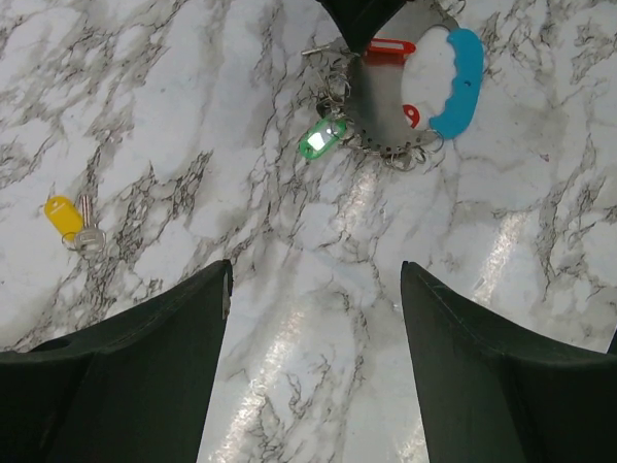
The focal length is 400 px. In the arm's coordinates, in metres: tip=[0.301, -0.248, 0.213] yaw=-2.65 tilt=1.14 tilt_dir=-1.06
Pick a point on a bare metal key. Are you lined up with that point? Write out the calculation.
Bare metal key: pixel (90, 238)
Spot straight below the gripper: (335, 304)
Error right in the image: about -0.216 m
Error up in the image: about 0.057 m
Image right, in the arm's axes = (cos(yaw), sin(yaw)) = (cos(-2.65), sin(-2.65)) = (-0.882, -0.472)
Image up, in the arm's axes = (-sin(yaw), cos(yaw)) = (0.472, -0.882)
Move = error right * image right + error up * image up = -0.216 * (-0.882, -0.472) + 0.057 * (0.472, -0.882) = (0.217, 0.052) m
New position = tip + move = (0.301, -0.248) + (0.217, 0.052) = (0.518, -0.196) m
Length of the move = sqrt(0.217^2 + 0.052^2) = 0.223 m
Lined up (within 0.02 m)? 0.223 >= 0.02, so no
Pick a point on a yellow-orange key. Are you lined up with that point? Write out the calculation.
Yellow-orange key: pixel (60, 210)
Spot straight below the gripper: (335, 304)
Error right in the image: about -0.249 m
Error up in the image: about 0.082 m
Image right, in the arm's axes = (cos(yaw), sin(yaw)) = (cos(-2.65), sin(-2.65)) = (-0.882, -0.472)
Image up, in the arm's axes = (-sin(yaw), cos(yaw)) = (0.472, -0.882)
Move = error right * image right + error up * image up = -0.249 * (-0.882, -0.472) + 0.082 * (0.472, -0.882) = (0.258, 0.045) m
New position = tip + move = (0.301, -0.248) + (0.258, 0.045) = (0.559, -0.203) m
Length of the move = sqrt(0.258^2 + 0.045^2) = 0.262 m
Lined up (within 0.02 m)? 0.262 >= 0.02, so no
